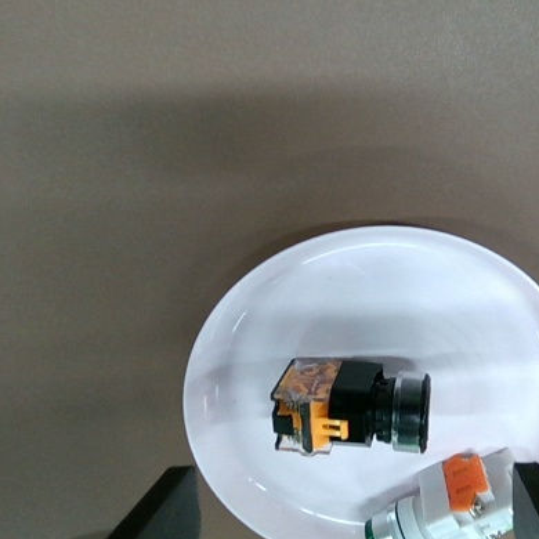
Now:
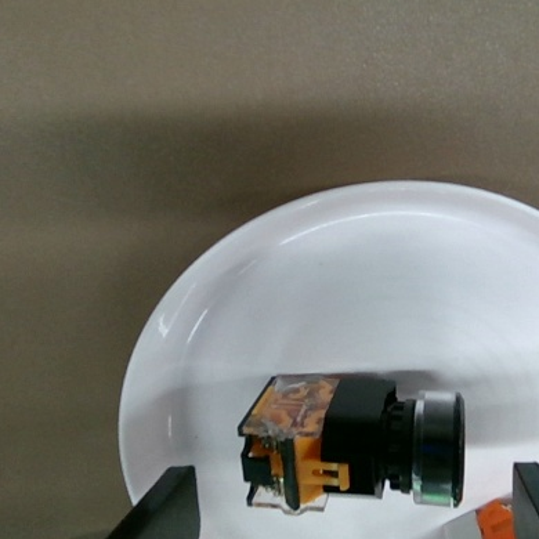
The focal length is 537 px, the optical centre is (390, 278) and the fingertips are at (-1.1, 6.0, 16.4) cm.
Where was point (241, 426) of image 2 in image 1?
[272, 393]
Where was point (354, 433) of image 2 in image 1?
[352, 400]
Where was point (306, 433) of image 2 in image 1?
[318, 399]
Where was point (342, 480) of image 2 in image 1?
[342, 432]
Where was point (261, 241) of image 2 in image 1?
[288, 263]
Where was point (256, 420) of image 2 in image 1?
[283, 390]
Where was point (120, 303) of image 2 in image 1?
[182, 303]
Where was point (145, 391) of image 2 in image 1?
[201, 368]
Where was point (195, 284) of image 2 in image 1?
[238, 291]
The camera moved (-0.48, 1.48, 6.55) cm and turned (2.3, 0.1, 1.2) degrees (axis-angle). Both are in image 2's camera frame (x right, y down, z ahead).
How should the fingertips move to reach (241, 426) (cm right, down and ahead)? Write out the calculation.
Match in image 1: (272, 393)
Lens distortion: small
Corrected for the turn = (272, 393) rotated by (-2.3, -0.1, -1.2) degrees = (273, 418)
Disparity in x = 273 - 241 = 32 px
Pixels from centre = 273 - 390 = -117 px
Depth = (focal length * move right - pixels from centre * move ahead) / disparity = (537 * (-0.48) - (-117) * 6.55) / 32 = (-257.76 - (-766.35)) / 32 = 508.59 / 32 = 15.9 cm
Right of the camera = (x - centre x) * depth / focal length = (241 - 390) * 15.9 / 537 = -4.4 cm
Down from the camera = (y - centre y) * depth / focal length = (426 - 278) * 15.9 / 537 = 4.4 cm
From the fingertips = (right, down, depth) - fingertips = (-4.4, 4.4, 15.9) - (-1.1, 6.0, 16.4) = (-3.3, -1.6, -0.5) cm
Between the fingers? maybe
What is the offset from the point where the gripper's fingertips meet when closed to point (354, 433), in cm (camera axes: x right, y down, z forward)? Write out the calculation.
Match in image 1: (352, 400)
Lens distortion: small
Corrected for the turn = (352, 400) rotated by (-2.3, -0.1, -1.2) degrees = (353, 424)
Disparity in y = 424 - 433 = -9 px, too small to triangulate
Depth by eye ≈ 15.6 cm
Right of the camera = (x - centre x) * depth / focal length = (354 - 390) * 15.6 / 537 = -1.0 cm
Down from the camera = (y - centre y) * depth / focal length = (433 - 278) * 15.6 / 537 = 4.5 cm
From the fingertips = (right, down, depth) - fingertips = (-1.0, 4.5, 15.6) - (-1.1, 6.0, 16.4) = (0.1, -1.5, -0.8) cm
Between the fingers? maybe
